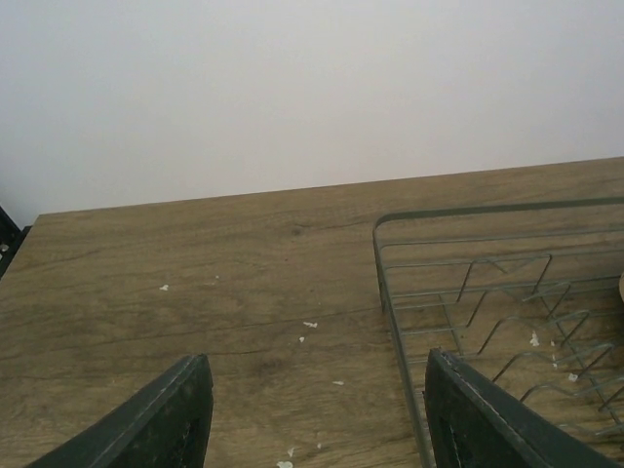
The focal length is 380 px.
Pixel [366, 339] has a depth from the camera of 40 cm.
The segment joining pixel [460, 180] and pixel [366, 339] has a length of 31 cm.
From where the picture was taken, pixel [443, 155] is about 57 cm away.
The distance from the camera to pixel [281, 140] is 52 cm.
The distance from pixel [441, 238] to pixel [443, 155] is 14 cm.
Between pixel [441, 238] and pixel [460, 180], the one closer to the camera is pixel [441, 238].
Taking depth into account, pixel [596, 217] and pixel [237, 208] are 50 cm apart.
